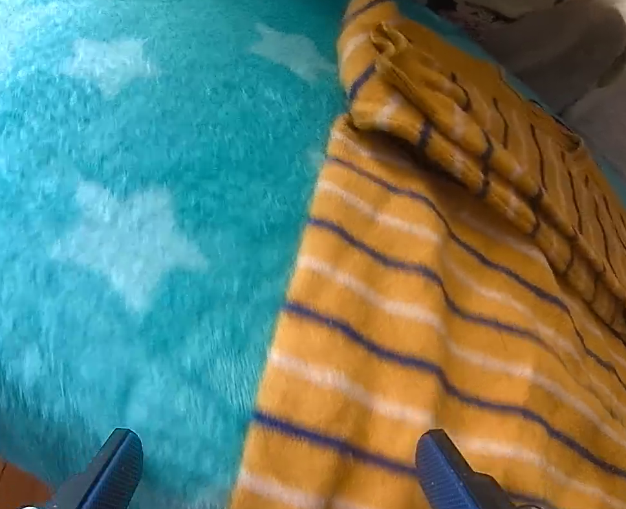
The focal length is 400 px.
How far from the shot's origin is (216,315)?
139 millimetres

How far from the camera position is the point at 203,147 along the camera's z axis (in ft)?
0.562

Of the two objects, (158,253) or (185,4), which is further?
(185,4)

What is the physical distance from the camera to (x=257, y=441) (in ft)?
0.380

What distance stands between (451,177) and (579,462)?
0.584ft

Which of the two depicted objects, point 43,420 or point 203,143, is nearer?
point 43,420

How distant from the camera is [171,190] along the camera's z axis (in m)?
0.155

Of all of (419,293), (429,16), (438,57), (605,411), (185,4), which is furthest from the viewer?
(429,16)

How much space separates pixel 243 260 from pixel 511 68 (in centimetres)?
50.0

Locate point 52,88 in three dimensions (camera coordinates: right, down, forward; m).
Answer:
(-0.125, -0.090, 0.156)

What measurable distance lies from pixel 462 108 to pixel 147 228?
21.1cm

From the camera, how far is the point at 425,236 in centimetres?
17.8

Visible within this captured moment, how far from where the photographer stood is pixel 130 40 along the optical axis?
0.189 meters

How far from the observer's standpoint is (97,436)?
105 mm

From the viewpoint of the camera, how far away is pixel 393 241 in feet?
0.577

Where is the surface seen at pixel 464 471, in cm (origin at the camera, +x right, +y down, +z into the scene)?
(4.1, 5.5, 8.9)

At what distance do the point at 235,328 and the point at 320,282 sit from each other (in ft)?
0.120
